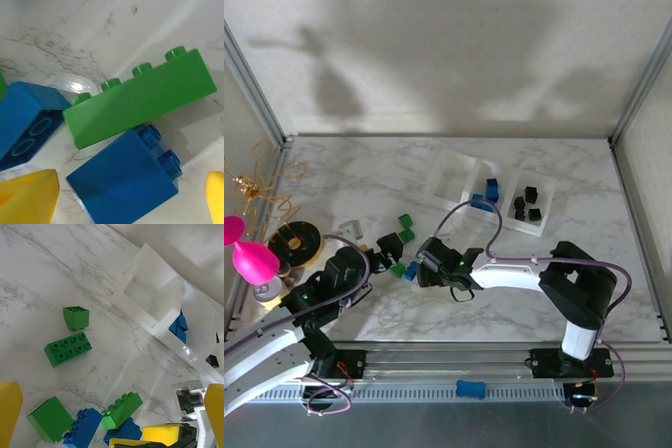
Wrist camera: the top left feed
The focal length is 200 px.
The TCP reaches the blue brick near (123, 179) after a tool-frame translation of 4 mm left, 9 mm up and 8 mm back.
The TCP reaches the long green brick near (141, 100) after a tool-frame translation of 4 mm right, 39 mm up and 6 mm forward.
